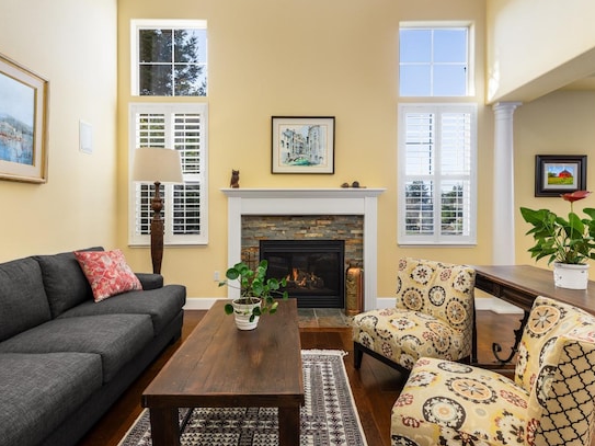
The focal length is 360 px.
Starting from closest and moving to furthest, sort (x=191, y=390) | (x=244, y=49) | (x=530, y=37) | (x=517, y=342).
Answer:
(x=191, y=390) < (x=517, y=342) < (x=530, y=37) < (x=244, y=49)

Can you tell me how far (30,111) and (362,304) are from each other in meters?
3.70

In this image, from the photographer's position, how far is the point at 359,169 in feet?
14.3

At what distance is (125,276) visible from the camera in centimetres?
304

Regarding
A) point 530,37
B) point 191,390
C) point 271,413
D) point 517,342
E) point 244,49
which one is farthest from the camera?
point 244,49

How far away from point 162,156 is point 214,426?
2512 mm

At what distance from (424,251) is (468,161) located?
123 cm

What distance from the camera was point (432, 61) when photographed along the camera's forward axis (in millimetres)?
4496

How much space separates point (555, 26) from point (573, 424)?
334 centimetres

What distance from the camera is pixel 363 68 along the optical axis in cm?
435

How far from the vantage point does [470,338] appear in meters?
2.48

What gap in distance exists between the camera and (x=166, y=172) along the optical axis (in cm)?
352

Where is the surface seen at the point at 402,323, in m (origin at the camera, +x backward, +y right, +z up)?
(-2.47, 0.72, -0.69)

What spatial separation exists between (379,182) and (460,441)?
3.31m

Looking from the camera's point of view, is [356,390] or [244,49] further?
[244,49]

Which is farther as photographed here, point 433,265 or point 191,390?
point 433,265

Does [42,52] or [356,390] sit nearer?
[356,390]

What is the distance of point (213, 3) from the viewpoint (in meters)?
4.29

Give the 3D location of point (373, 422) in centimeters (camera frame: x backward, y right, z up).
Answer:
(-207, 44, -116)

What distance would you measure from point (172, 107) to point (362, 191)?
2481 millimetres

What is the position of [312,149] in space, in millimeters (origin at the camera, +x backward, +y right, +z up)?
(-4320, 184, 884)

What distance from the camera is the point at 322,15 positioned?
4336 millimetres

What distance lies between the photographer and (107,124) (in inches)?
159
